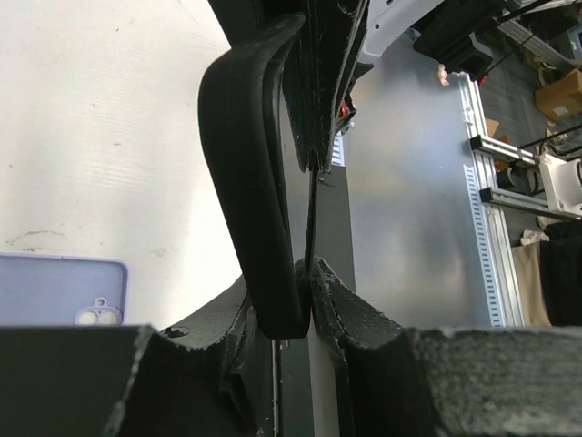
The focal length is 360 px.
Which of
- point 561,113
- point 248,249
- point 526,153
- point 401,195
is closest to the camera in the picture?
point 248,249

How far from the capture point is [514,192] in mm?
790

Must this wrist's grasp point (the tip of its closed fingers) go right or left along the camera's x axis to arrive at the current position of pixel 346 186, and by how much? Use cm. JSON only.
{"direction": "right", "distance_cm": 8.7}

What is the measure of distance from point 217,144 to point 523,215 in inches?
38.65

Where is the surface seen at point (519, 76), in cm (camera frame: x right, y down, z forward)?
(168.3, -107.5, 259.9)

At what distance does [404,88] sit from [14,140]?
0.65m

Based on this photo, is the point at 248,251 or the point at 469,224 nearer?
the point at 248,251

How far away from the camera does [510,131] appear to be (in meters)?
2.28

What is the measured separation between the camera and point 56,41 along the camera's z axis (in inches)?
15.72

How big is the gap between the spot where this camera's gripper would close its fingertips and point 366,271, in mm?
413

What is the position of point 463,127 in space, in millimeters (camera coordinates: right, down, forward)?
(382, -209, 787)

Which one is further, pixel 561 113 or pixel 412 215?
pixel 561 113

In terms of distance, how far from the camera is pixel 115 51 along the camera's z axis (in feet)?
1.42

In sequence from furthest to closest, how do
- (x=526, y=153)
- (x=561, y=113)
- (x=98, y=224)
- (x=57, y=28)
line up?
(x=561, y=113)
(x=526, y=153)
(x=57, y=28)
(x=98, y=224)

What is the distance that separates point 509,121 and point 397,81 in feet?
6.72

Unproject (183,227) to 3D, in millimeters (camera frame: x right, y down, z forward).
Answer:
(-127, 6, 417)

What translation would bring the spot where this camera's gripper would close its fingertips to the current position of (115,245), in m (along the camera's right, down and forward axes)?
(-0.186, 0.007, 0.225)

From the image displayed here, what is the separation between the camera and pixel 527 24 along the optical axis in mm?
2426

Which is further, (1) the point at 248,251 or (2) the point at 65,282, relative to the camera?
(2) the point at 65,282

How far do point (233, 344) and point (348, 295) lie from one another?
4.6cm

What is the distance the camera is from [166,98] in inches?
17.71

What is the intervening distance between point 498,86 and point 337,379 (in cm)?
285.3

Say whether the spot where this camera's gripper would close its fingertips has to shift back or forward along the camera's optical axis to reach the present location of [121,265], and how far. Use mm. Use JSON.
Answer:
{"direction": "forward", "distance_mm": 219}

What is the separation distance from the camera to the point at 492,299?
2.251 feet

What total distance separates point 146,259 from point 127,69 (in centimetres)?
23.6

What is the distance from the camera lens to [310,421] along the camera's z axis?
0.43 m

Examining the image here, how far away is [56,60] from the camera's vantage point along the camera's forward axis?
0.39 m
